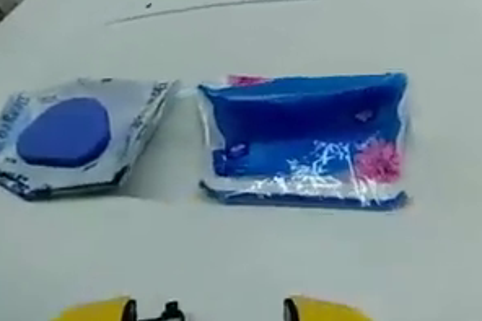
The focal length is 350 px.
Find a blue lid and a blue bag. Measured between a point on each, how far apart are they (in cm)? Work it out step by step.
Blue lid: pixel (69, 137), depth ≈ 28.0 cm
Blue bag: pixel (308, 139), depth ≈ 20.9 cm
Gap across the image ≈ 18.2 cm
Depth gap = 28.0 - 20.9 = 7.1 cm
Total distance = √(gap across the image² + depth gap²) = √(18.2² + 7.1²) = 19.5 cm
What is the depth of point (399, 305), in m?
0.143
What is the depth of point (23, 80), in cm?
41.5
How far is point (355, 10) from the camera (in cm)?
31.1
